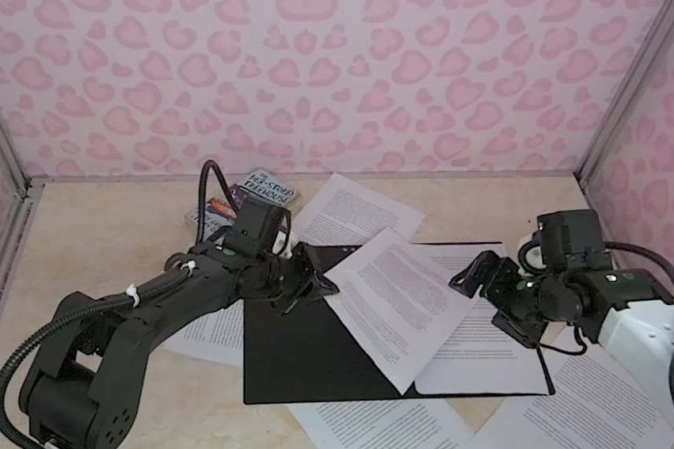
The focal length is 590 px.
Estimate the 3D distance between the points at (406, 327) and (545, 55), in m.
0.554
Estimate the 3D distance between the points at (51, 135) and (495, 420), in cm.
95.7
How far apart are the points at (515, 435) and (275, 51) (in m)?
0.739
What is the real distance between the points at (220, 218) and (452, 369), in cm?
49.6
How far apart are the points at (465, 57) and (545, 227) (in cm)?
48.7
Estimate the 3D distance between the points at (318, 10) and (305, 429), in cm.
67.7
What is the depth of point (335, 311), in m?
0.888
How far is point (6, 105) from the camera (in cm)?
112.7
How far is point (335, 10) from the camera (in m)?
0.996
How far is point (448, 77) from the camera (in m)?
1.093
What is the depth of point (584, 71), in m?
1.085
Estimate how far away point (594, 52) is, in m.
1.056
